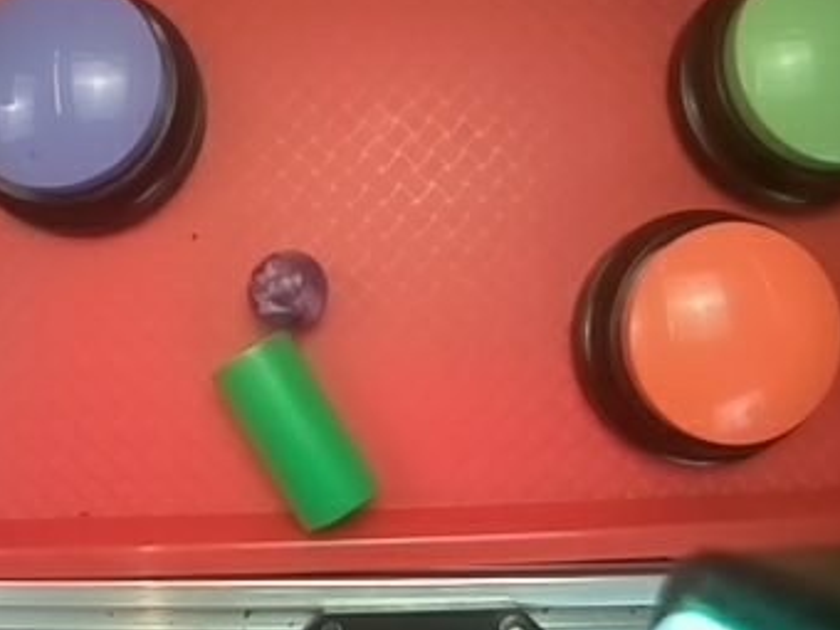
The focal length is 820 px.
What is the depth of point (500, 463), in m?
0.286
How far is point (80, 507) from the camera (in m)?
0.283
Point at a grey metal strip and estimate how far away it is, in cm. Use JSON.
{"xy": [339, 601], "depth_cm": 28.1}
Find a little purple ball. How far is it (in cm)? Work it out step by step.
Location: (285, 287)
Edges: (248, 291), (327, 291)
Apparent span = 327 - 248 = 79 px
Real span: about 2.6 cm
Distance = focal length * real span / apparent span = 820 * 2.6 / 79 = 27.0 cm
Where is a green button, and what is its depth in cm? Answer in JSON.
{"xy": [823, 58], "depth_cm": 25.9}
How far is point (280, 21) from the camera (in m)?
0.289
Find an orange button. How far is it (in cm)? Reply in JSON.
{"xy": [730, 332], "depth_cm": 25.5}
